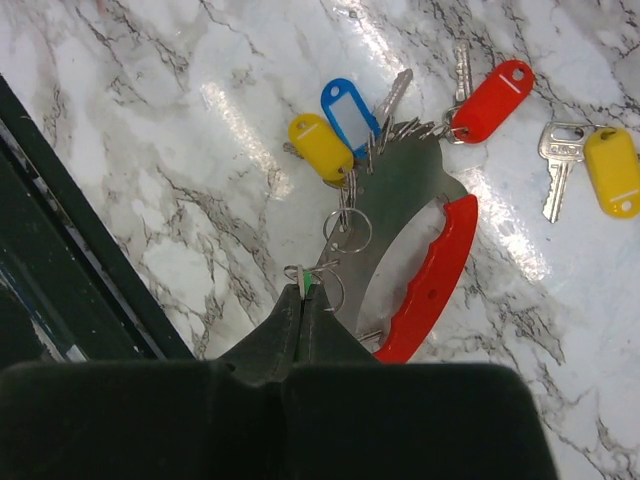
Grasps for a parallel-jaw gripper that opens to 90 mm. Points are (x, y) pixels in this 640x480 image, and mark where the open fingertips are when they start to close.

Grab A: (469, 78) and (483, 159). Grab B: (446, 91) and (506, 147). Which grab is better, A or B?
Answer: B

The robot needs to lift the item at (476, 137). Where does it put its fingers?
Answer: [[453, 90], [498, 146]]

